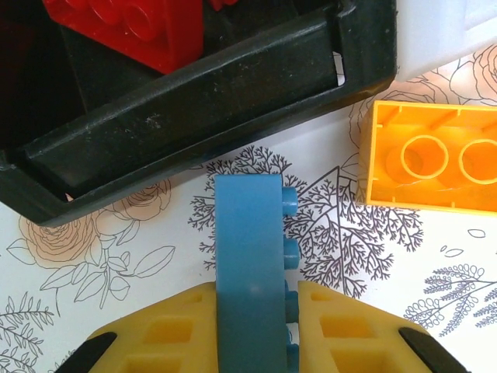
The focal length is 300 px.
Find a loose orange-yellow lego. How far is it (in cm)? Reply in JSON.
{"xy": [434, 160], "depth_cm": 9.1}
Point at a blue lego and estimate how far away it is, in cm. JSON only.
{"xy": [248, 256], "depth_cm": 8.3}
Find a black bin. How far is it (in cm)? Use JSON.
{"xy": [193, 101], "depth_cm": 8.2}
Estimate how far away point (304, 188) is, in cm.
11.5
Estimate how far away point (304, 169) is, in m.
0.12
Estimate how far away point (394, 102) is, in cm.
9.0
